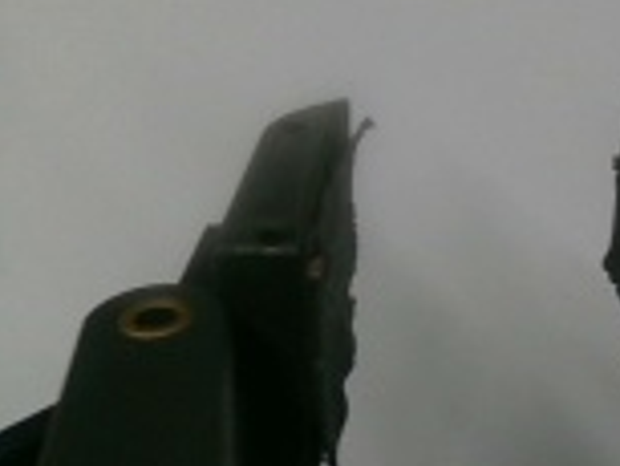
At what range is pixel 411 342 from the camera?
0.569 ft

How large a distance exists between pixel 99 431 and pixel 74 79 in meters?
0.164

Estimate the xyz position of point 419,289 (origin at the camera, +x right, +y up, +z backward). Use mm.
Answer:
(23, -11, -180)

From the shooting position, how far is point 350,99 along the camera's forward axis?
209 millimetres

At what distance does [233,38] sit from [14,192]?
6.4 centimetres

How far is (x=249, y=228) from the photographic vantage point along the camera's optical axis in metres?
0.079

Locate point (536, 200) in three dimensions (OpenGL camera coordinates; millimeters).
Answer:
(50, 7, -191)

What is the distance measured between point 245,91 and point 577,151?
0.079 m

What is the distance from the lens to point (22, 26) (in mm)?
224

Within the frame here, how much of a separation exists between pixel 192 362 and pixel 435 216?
127 millimetres

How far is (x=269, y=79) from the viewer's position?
212 mm

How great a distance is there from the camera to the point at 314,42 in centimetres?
21.9

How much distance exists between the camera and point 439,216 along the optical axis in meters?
0.189

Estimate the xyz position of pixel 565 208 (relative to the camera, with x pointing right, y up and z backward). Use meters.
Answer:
(0.056, 0.005, -0.189)

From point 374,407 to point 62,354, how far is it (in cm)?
6.0

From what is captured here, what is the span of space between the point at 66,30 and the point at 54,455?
7.06 inches

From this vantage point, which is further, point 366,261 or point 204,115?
point 204,115

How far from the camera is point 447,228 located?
0.188 metres

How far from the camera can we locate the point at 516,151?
0.198 metres
